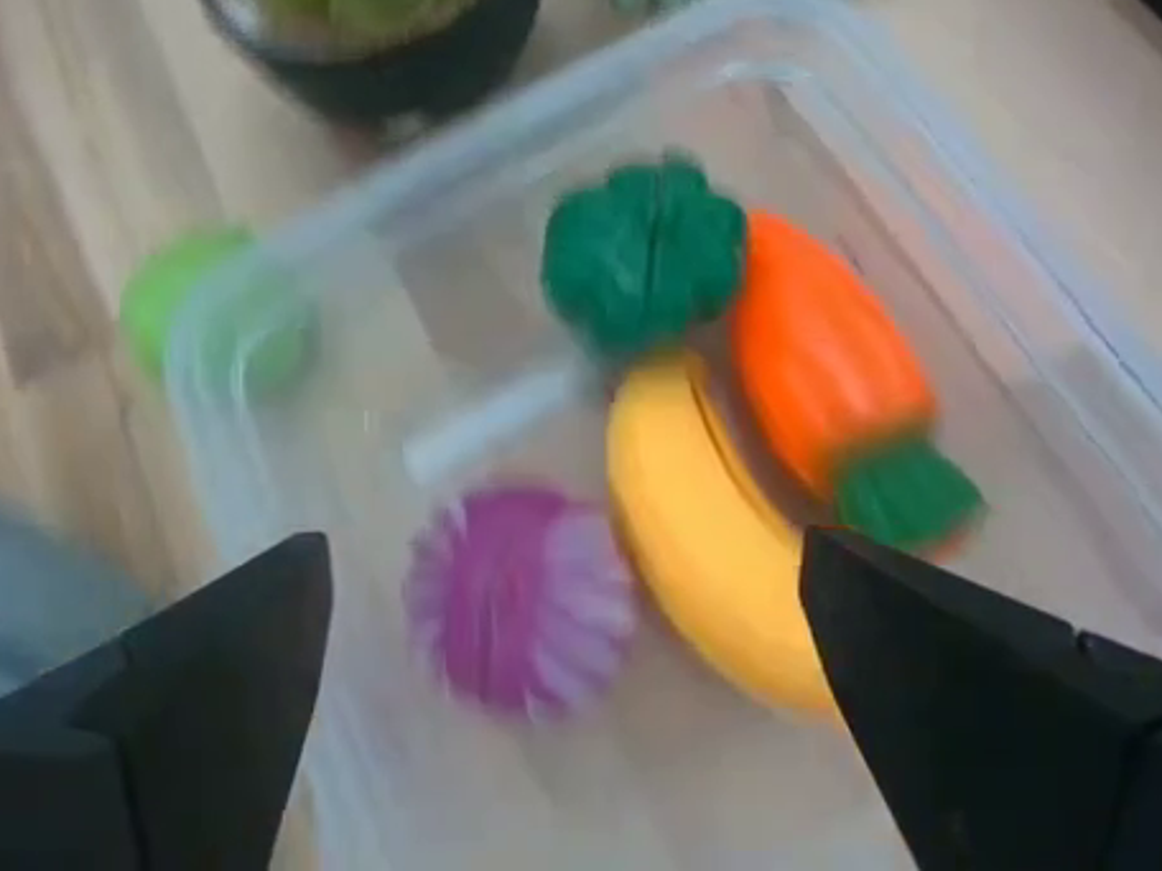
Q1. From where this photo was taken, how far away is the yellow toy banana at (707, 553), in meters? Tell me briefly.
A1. Looking through the camera, the yellow toy banana at (707, 553) is about 0.182 meters away.

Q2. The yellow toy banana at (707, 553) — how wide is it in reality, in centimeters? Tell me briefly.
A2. Measured across, the yellow toy banana at (707, 553) comes to 3.4 centimeters.

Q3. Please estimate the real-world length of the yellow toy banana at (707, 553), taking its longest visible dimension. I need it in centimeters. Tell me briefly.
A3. From one end to the other, the yellow toy banana at (707, 553) is roughly 8.4 centimeters.

